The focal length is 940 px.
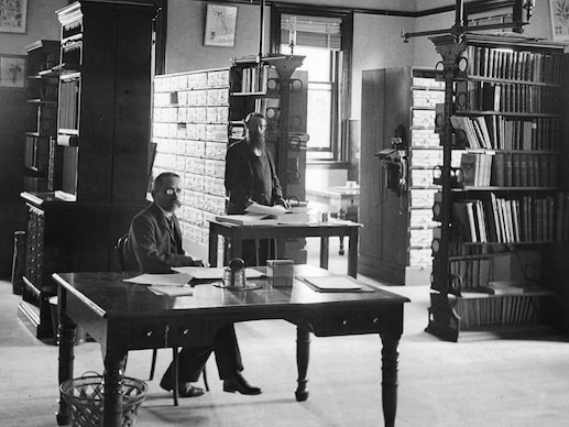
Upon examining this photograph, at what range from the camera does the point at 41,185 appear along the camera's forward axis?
27.0 ft

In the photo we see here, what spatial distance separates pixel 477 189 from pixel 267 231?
63.3 inches

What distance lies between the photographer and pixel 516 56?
23.3 feet

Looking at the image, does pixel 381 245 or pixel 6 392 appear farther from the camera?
pixel 381 245

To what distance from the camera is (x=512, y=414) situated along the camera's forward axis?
16.4 feet

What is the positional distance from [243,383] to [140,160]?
2123mm

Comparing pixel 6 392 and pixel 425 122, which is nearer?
pixel 6 392

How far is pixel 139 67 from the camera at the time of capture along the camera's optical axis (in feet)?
21.6

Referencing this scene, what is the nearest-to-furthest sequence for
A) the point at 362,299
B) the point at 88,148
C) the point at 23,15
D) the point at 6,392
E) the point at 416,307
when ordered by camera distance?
the point at 362,299, the point at 6,392, the point at 88,148, the point at 416,307, the point at 23,15

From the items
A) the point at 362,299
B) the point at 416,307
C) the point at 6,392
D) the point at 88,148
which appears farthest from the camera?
the point at 416,307

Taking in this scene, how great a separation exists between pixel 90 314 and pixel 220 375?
1.34 metres

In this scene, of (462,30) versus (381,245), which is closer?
(462,30)

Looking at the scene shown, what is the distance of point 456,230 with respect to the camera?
701 cm

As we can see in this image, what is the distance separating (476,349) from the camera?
21.8 feet

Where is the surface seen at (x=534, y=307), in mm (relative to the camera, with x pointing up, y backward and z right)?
(-734, -7422, 1947)

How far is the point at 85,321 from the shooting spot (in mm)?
4031

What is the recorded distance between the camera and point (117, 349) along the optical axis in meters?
3.66

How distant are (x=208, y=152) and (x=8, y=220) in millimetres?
2062

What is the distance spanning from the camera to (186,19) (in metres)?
12.6

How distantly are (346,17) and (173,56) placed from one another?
2.63 m

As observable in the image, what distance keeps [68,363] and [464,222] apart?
342 centimetres

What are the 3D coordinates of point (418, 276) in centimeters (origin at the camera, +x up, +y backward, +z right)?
(-62, -932, 132)

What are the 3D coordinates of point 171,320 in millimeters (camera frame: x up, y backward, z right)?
(-430, -3770, -455)
